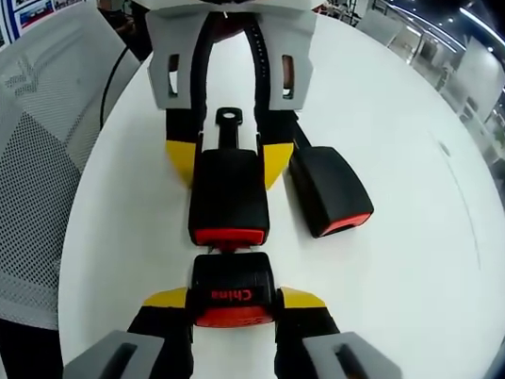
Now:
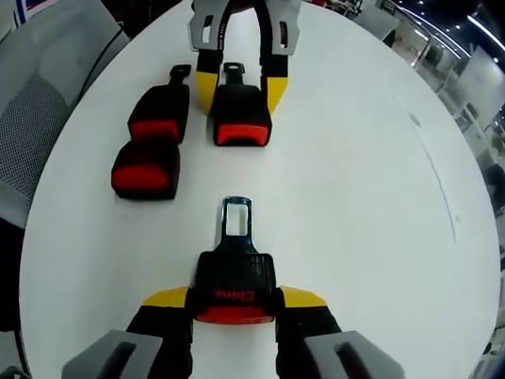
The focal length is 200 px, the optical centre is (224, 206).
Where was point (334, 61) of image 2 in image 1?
[375, 93]
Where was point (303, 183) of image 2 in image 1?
[387, 265]
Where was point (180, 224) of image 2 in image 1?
hidden
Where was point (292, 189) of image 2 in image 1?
[379, 276]
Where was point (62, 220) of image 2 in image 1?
hidden
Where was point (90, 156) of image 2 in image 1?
[139, 247]
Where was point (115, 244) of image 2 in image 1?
[213, 369]
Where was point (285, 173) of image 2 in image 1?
[374, 259]
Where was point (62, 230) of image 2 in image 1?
hidden
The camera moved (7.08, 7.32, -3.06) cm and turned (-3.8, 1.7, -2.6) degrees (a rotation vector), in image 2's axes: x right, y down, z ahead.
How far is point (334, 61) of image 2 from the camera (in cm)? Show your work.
Same point in image 1: (375, 93)
Lens distortion: too large to triangulate
Estimated depth: about 28.2 cm
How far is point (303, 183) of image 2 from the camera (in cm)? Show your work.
Same point in image 1: (387, 265)
Lens distortion: too large to triangulate
Estimated depth: about 17.1 cm
